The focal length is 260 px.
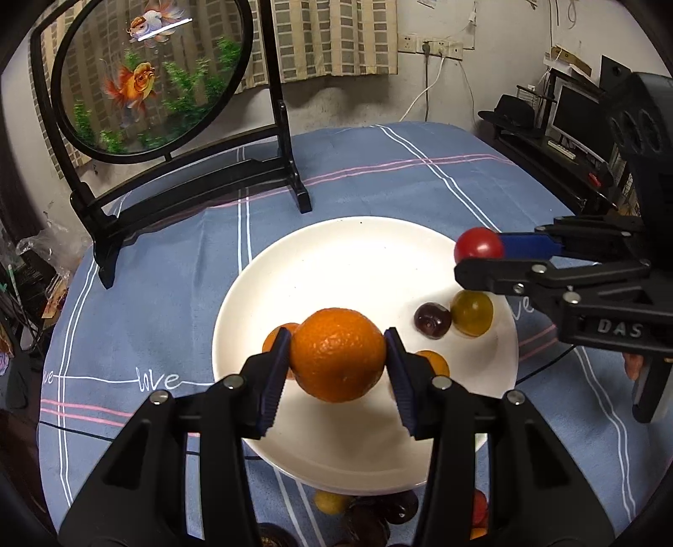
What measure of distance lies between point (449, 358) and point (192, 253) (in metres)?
0.32

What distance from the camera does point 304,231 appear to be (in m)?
0.27

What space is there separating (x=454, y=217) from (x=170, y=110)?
40.2 cm

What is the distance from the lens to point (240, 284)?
227 mm

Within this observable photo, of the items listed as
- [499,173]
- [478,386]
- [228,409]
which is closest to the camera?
[228,409]

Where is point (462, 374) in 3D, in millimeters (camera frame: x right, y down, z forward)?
(106, 90, 184)

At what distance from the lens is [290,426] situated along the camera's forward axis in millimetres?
165

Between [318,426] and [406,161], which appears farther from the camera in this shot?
[406,161]

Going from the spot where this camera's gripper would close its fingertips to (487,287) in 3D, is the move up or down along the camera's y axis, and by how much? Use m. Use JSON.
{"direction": "up", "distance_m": 0.024}

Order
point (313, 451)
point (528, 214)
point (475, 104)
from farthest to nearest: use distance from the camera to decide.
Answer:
1. point (475, 104)
2. point (528, 214)
3. point (313, 451)

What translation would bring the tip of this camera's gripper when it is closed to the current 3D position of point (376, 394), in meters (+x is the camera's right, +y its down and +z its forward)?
(0.032, 0.065, 0.053)

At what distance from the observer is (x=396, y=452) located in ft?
0.48

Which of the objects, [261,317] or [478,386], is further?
[261,317]

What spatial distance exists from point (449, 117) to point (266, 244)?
114.5 centimetres

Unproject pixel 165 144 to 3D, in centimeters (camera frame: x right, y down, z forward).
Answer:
(-23.4, -16.7, 26.8)

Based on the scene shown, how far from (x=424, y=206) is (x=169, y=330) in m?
0.34

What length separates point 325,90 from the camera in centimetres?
82.6

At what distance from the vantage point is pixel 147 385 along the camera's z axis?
0.18 metres

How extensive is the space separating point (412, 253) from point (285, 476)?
24.0 cm

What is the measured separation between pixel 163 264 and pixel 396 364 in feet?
1.08

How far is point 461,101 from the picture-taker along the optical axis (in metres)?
0.94

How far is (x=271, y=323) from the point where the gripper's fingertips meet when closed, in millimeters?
114

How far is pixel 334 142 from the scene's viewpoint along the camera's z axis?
469 millimetres

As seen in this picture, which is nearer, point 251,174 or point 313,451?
point 313,451

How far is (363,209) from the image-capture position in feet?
1.11

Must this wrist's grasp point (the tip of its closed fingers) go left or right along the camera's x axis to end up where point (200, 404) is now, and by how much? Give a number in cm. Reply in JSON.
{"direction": "left", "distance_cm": 4.4}

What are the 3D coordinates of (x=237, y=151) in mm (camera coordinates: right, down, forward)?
(-210, -246, 485)
